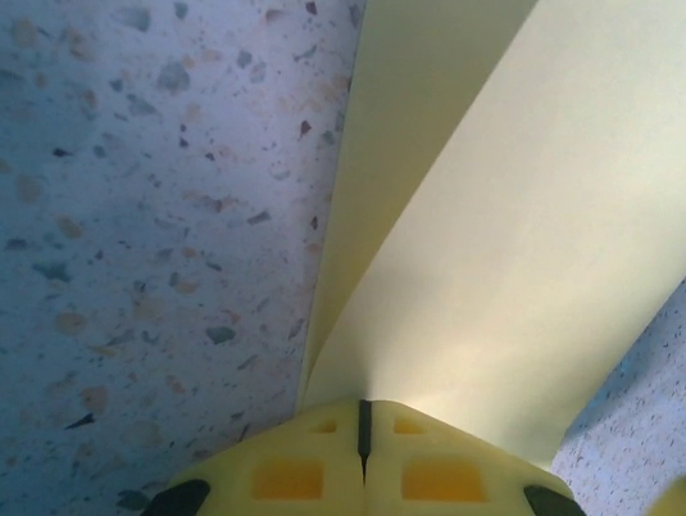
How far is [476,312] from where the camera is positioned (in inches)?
4.17

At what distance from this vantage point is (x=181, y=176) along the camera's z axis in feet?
0.204

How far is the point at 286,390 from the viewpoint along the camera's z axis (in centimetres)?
8.3

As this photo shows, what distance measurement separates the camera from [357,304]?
86 mm

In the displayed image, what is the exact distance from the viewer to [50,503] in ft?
0.216

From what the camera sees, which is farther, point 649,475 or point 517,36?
point 649,475

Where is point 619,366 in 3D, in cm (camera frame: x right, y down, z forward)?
(9.5, 3.7, 16.8)

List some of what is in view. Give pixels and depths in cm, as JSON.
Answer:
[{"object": "table", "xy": [116, 191], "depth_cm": 5.8}]

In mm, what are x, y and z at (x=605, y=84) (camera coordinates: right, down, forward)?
(60, -39, 109)

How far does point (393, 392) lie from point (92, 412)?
54mm

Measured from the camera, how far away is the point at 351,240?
0.081 meters

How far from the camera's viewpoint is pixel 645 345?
17.7cm

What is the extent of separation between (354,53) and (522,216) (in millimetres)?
53

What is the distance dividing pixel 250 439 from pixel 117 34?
0.056m

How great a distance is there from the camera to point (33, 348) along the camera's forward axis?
0.059m

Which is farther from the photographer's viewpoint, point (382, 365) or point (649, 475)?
point (649, 475)

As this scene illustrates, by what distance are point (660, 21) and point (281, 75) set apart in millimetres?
104

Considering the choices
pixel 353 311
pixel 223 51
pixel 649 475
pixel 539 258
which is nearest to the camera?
pixel 223 51
